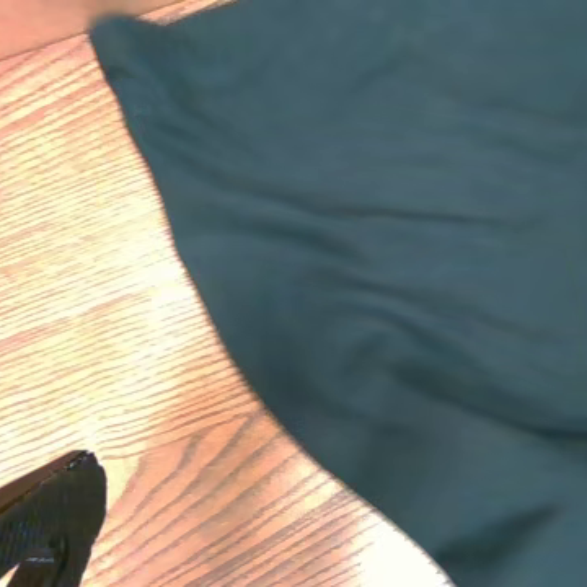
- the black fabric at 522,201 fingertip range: 26.2 cm
